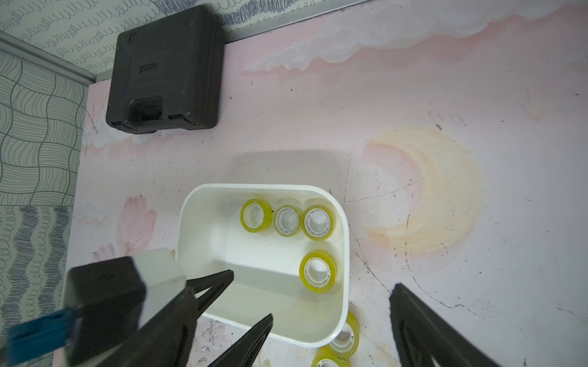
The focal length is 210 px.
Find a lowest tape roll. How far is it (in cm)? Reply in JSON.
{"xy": [317, 272], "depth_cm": 28.9}
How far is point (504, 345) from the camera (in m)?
0.214
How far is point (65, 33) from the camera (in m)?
0.486
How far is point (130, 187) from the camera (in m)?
0.468
